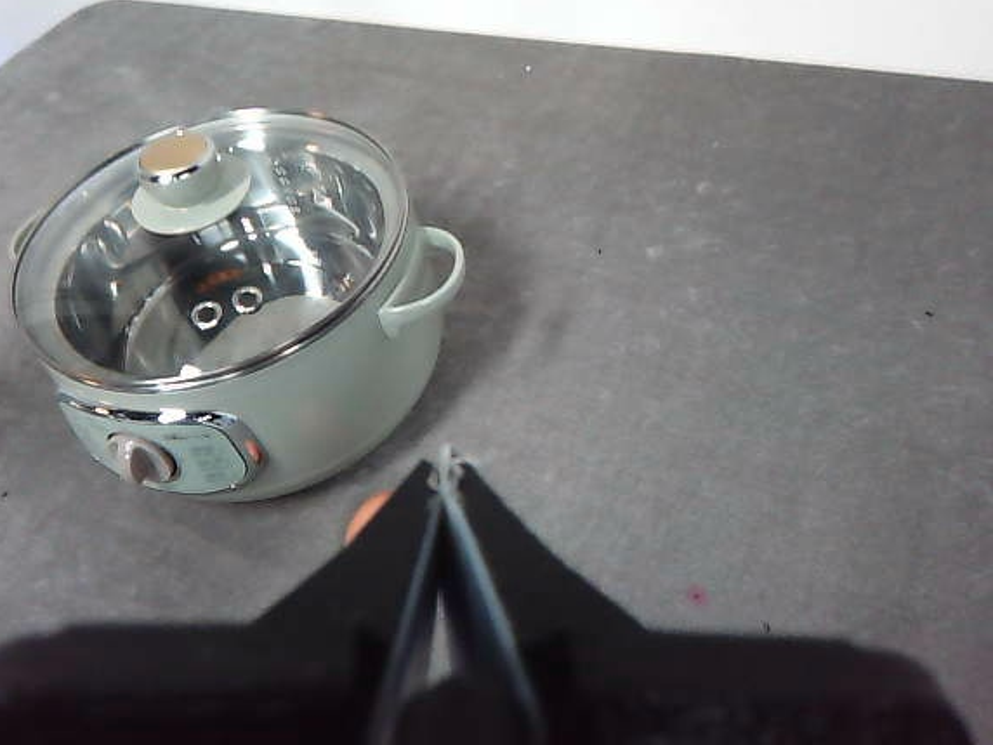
Question: width of the pot?
Answer: Around 23.8 cm, I'd say.

Question: What's the distance to the knob at 143,462 from the camera position?
Answer: The camera is 42.3 cm from the knob at 143,462.

Question: Judging from the image, how far is the lid at 223,240 from the pot at 231,297?
Answer: Looks like 4.4 cm.

